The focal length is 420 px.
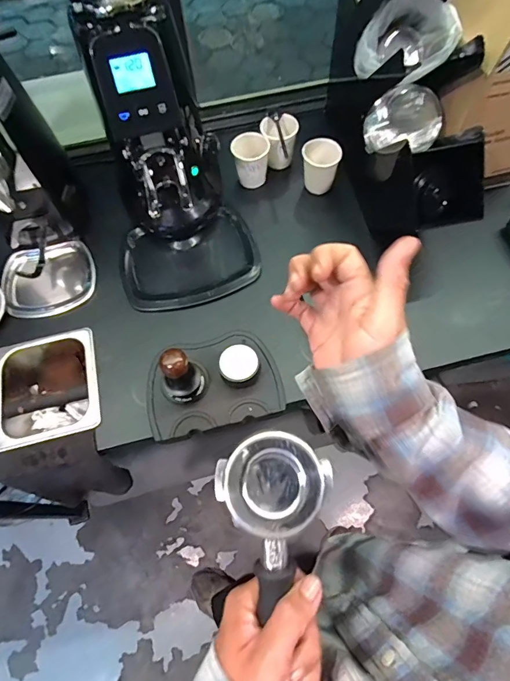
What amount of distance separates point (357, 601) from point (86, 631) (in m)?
1.301

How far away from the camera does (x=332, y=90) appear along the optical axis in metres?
0.838

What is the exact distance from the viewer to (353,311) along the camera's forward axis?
1.014 feet

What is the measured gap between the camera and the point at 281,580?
293 millimetres

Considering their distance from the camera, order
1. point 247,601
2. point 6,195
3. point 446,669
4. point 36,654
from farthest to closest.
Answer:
point 36,654
point 6,195
point 247,601
point 446,669

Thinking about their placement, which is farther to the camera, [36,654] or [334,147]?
[36,654]

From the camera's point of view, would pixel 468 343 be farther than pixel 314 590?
Yes

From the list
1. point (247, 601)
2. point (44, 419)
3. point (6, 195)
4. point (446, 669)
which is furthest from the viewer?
point (44, 419)

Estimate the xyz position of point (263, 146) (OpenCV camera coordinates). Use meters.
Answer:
(0.016, -0.360, 0.774)

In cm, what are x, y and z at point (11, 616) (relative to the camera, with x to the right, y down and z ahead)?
(-79.4, 89.8, 136.0)

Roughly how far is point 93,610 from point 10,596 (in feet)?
0.973

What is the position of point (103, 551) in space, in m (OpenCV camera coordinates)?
(-0.515, 0.717, 1.416)

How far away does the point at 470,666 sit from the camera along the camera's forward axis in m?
0.250

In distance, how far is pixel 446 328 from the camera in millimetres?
680

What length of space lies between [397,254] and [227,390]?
41.9 cm

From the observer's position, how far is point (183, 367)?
1.884 feet

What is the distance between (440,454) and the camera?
302mm

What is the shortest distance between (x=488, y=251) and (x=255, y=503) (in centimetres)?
69.9

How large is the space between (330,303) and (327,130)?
0.672 meters

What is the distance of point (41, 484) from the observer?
2.168 ft

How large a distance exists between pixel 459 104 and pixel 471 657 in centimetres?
68.1

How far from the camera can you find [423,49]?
61.7 cm

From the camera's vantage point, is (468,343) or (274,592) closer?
(274,592)
